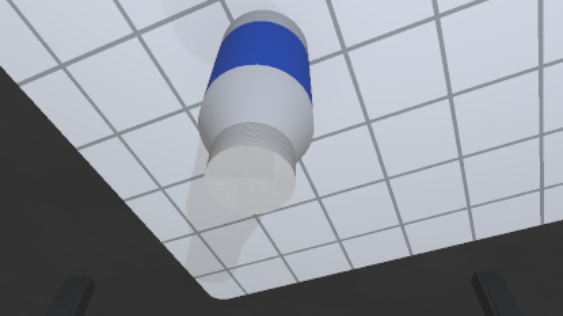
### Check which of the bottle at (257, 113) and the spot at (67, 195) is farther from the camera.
the spot at (67, 195)

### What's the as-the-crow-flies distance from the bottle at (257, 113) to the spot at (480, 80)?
0.143 meters

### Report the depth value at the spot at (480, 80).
0.221 meters

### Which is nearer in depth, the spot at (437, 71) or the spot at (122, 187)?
the spot at (437, 71)

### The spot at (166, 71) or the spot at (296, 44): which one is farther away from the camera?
the spot at (166, 71)

